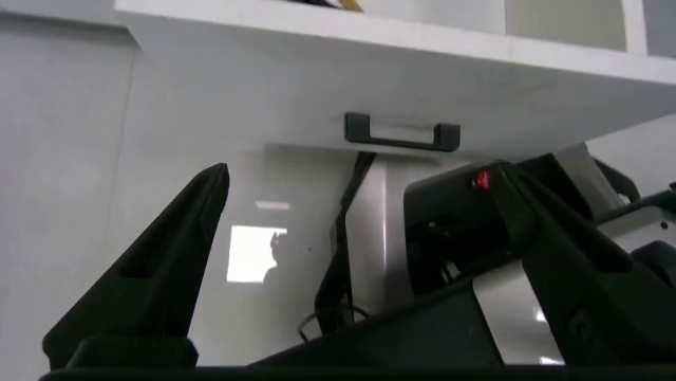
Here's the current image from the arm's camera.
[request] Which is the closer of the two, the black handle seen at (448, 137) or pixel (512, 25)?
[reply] The black handle seen at (448, 137).
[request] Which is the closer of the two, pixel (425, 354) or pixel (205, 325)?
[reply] Pixel (425, 354).
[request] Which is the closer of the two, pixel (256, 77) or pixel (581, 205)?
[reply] Pixel (256, 77).
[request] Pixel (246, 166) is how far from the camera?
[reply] Around 67cm.
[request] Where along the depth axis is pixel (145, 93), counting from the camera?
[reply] Around 64cm.
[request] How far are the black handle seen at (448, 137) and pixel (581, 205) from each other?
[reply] Around 44cm.
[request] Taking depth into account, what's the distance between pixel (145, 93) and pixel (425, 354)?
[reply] Around 65cm.
